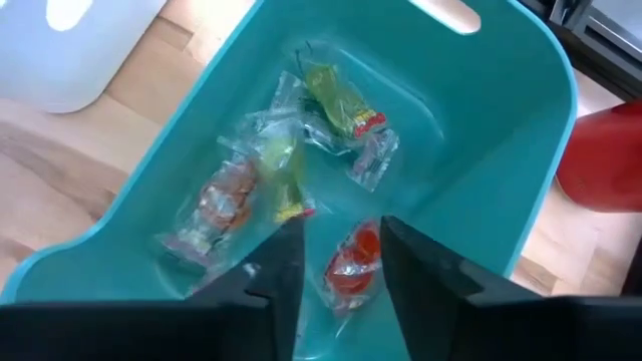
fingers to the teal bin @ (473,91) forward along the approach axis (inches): 3.2
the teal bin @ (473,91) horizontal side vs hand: right
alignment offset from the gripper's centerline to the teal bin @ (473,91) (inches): 2.8 to the right / 1.5 up
